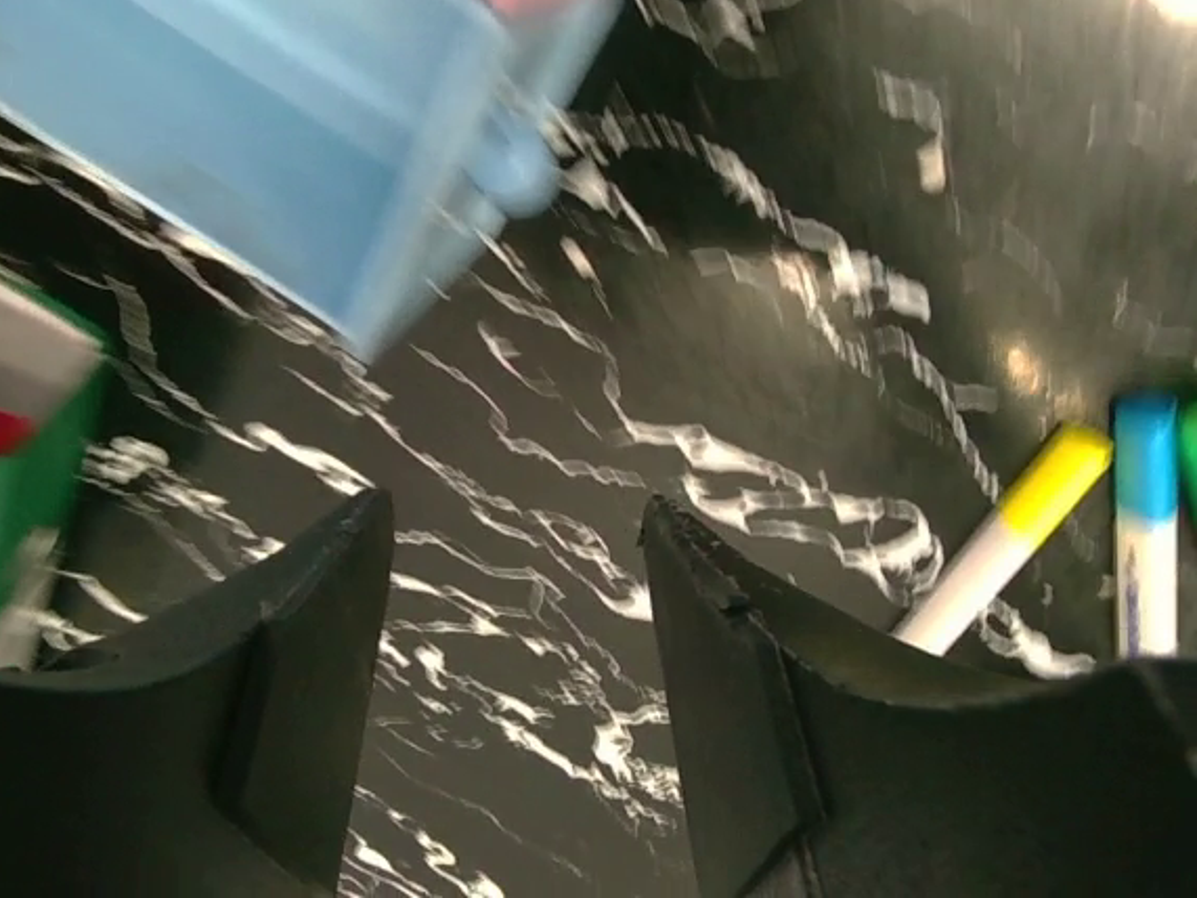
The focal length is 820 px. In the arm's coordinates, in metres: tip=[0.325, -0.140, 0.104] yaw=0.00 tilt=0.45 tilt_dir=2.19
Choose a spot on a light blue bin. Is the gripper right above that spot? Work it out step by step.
Light blue bin: pixel (214, 80)
Where the gripper would land: (617, 311)
Gap right in the image ≈ -0.113 m
Gap up in the image ≈ 0.058 m
Image right, in the arm's axes = (cos(yaw), sin(yaw)) = (cos(0.00), sin(0.00)) = (1.000, 0.000)
Image up, in the arm's axes = (-sin(yaw), cos(yaw)) = (0.000, 1.000)
Move = gap right · image right + gap up · image up = -0.113 · (1.000, 0.000) + 0.058 · (0.000, 1.000) = (-0.113, 0.058) m
New position = tip + move = (0.325, -0.140) + (-0.113, 0.058) = (0.212, -0.082) m
Distance to move = √((-0.113)² + 0.058²) = 0.127 m
Lined up (within 0.02 m)? 0.127 ≥ 0.02, so no
